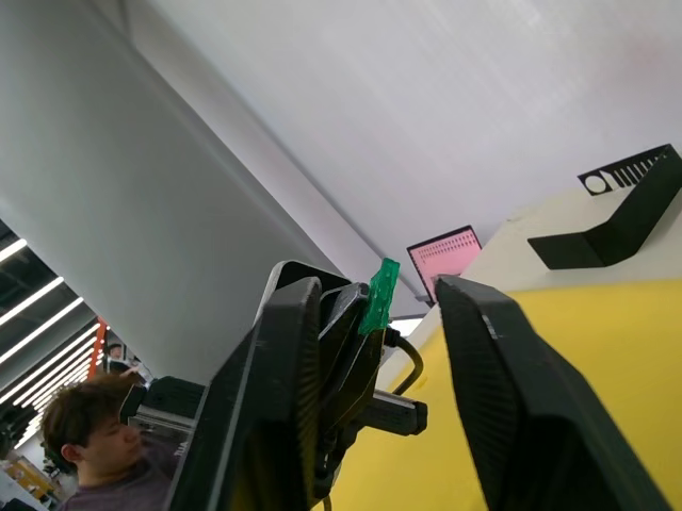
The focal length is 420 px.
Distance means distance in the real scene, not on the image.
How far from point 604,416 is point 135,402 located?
0.431 feet

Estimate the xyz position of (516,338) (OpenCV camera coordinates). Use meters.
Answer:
(0.029, 0.014, 0.068)

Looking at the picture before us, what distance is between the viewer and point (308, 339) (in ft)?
0.24

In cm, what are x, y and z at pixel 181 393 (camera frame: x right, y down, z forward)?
(-5.4, 4.8, 14.1)

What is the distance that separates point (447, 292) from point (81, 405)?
3.480 ft

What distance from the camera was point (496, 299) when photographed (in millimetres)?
77

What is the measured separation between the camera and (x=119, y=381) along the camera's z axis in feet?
3.07

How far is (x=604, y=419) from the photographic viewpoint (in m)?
0.06

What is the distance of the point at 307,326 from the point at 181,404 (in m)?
0.09

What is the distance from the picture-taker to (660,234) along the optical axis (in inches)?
20.88

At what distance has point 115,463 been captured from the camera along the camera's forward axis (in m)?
0.91

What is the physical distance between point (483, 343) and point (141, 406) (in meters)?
0.12

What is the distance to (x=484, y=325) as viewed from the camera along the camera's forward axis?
7.2 cm

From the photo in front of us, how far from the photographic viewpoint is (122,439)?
3.016ft

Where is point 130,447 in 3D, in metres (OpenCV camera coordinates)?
(-0.472, 0.434, 0.923)

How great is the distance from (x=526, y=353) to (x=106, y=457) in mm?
1098

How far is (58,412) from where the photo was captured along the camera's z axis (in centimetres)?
91.0
